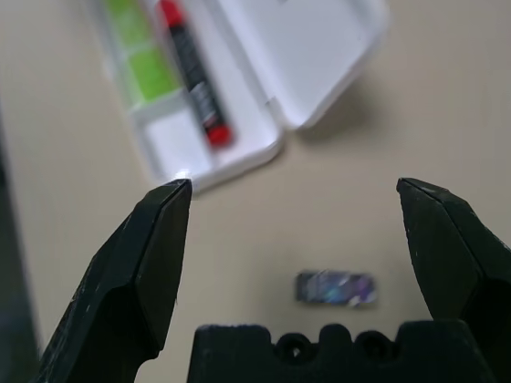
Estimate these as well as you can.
Operator: Give your best guess for how wide the tiny dark block seen at <338, 286> is. Report lengths in cm.
Robot: 1.9
Operator: what depth is the tiny dark block seen at <338, 286> at
Report lengths in cm.
Robot: 20.3
Operator: What is the longest dimension of the tiny dark block seen at <338, 286>, in cm?
Robot: 4.7
